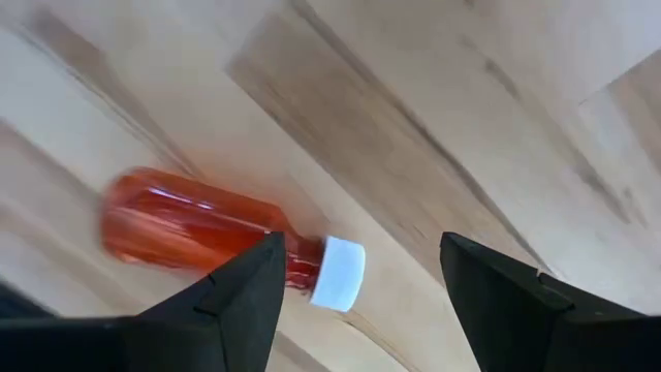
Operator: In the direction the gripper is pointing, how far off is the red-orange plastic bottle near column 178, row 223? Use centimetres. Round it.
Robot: 2 centimeters
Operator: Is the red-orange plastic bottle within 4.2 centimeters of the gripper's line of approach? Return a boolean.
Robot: false
